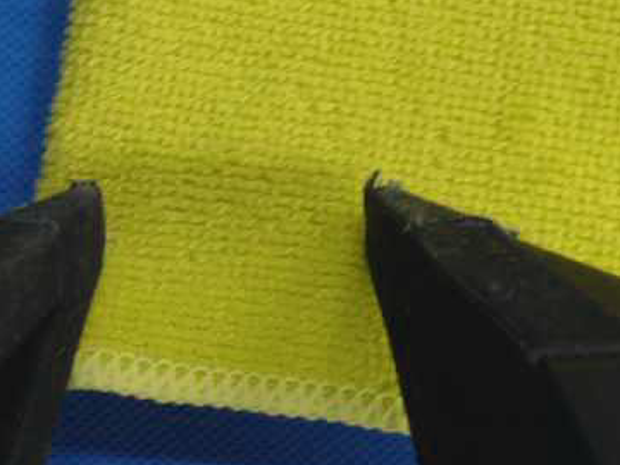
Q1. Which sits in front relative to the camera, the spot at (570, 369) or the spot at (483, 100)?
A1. Out of the spot at (570, 369) and the spot at (483, 100), closest to the camera is the spot at (570, 369).

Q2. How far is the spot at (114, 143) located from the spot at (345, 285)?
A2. From the spot at (114, 143) to the spot at (345, 285) it is 4.1 centimeters.

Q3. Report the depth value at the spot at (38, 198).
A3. Looking through the camera, the spot at (38, 198) is about 16.4 centimeters away.

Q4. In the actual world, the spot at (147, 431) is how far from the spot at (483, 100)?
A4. The spot at (147, 431) and the spot at (483, 100) are 7.4 centimeters apart.

